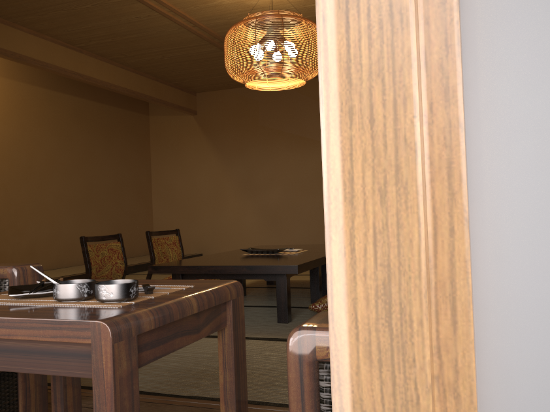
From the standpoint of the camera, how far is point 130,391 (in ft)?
3.15

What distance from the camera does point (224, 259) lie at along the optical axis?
3.94 metres

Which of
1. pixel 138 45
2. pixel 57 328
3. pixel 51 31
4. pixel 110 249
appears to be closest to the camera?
pixel 57 328

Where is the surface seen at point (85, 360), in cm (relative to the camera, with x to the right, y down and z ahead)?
(-32, 26, 96)

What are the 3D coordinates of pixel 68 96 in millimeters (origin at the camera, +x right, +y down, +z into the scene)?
(-2585, -1372, 7172)

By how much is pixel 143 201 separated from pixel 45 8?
4076 mm

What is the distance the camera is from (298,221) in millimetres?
8116

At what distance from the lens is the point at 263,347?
2.85 meters

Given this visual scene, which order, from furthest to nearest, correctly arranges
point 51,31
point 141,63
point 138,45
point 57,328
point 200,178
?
point 200,178
point 141,63
point 138,45
point 51,31
point 57,328

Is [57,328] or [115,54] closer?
[57,328]

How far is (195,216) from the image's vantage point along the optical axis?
28.4 feet

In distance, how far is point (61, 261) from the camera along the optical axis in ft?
22.8

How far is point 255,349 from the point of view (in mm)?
2823

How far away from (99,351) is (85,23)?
16.6 feet

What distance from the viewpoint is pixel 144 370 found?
2503 millimetres

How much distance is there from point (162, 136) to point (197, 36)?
10.4 ft

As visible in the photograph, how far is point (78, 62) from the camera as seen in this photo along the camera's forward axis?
612 cm

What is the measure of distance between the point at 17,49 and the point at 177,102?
9.83 feet

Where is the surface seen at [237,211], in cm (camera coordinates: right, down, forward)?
(-55, 8, 843)

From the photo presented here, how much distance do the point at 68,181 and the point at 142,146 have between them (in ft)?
5.85

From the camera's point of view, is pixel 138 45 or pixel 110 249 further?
pixel 138 45

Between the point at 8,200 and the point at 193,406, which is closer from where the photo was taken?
the point at 193,406

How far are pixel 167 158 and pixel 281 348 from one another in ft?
21.0
